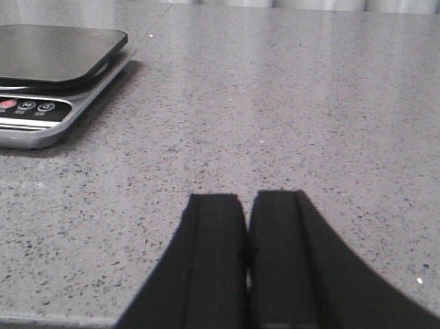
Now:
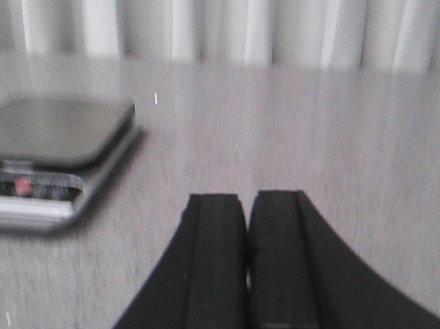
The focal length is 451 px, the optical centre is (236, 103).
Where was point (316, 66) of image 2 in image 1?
[319, 7]
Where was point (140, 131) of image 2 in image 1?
[134, 61]
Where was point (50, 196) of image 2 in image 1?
[37, 116]
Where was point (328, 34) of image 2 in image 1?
out of view
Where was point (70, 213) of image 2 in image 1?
[57, 131]
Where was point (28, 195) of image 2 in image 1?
[12, 114]
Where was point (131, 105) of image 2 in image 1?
[124, 36]
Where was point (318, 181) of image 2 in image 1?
[321, 107]
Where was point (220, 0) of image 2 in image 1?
out of view
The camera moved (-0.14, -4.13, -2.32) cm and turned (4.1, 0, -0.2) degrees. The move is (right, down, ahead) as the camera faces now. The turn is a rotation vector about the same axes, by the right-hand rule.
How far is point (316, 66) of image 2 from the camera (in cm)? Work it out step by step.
In image 1: (319, 7)
Lens distortion: small
Without the rotation = (319, 7) rotated by (-4.1, 0, 0.2) degrees = (318, 41)
Shift in y = 41 − 66 = -25 px
Pixels from centre = 41 − 103 = -62 px
Depth = (focal length × move down − pixels from centre × move ahead) ÷ shift = (451 × (-4.13) − (-62) × (-2.32)) ÷ (-25) = (-1862.63 − 143.84) ÷ (-25) = -2006.47 ÷ (-25) = 80.3 cm
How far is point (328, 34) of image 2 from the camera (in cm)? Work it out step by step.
In image 1: out of view, so can't triangulate
Depth ≈ 79.0 cm
